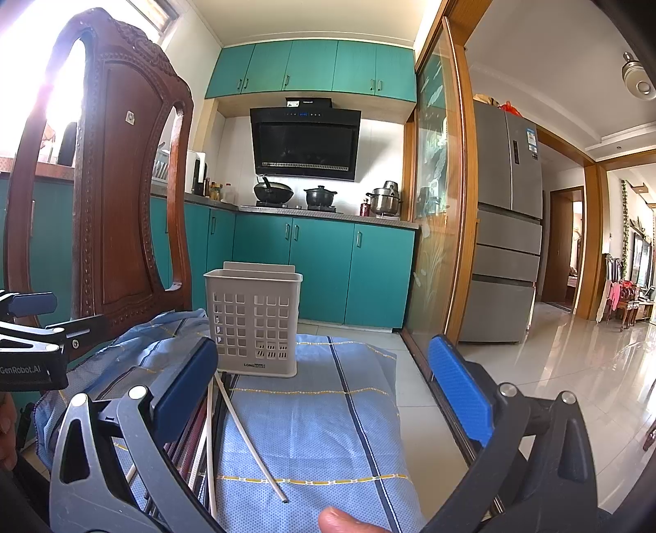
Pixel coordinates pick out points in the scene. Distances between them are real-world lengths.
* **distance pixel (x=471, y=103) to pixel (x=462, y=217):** 0.9 m
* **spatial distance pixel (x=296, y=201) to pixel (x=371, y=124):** 1.1 m
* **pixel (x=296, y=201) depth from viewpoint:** 2.1 m
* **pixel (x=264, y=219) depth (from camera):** 1.7 m
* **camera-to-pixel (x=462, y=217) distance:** 1.0 m
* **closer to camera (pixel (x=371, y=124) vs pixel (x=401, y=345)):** pixel (x=401, y=345)
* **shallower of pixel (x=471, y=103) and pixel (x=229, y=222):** pixel (x=471, y=103)
